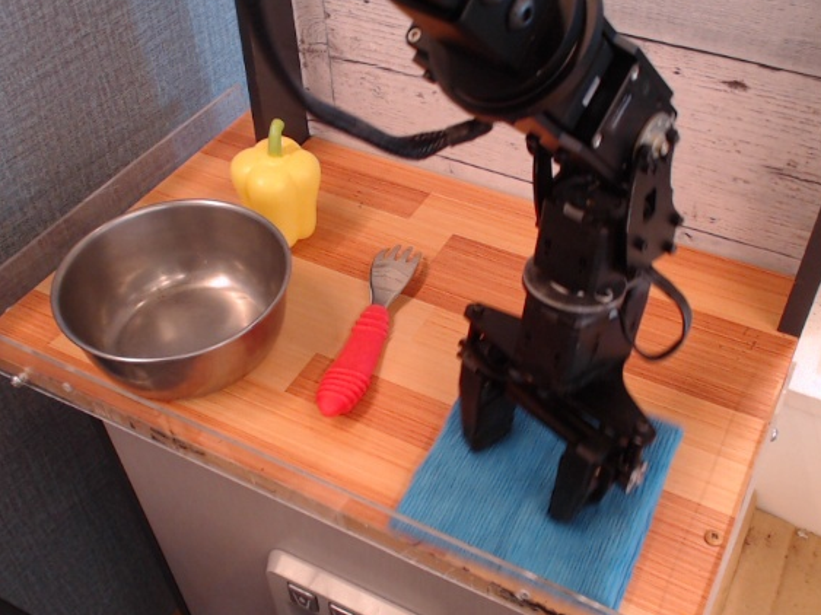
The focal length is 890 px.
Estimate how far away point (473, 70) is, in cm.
23.6
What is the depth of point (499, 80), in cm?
23.1
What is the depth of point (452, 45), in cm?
23.3
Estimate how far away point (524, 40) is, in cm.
22.0
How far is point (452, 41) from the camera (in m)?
0.226
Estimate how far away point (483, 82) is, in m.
0.234
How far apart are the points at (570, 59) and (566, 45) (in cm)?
0.5
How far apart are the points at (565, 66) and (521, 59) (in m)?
0.013
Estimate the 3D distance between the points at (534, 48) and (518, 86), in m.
0.010
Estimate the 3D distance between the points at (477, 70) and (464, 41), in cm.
1.9
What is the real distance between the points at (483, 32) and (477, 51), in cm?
1.3
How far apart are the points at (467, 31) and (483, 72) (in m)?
0.032
